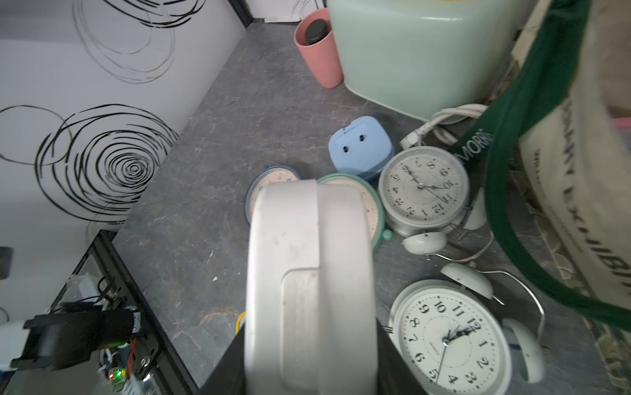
I'd like to know the width of the blue alarm clock. Answer in centimeters.
about 9 cm
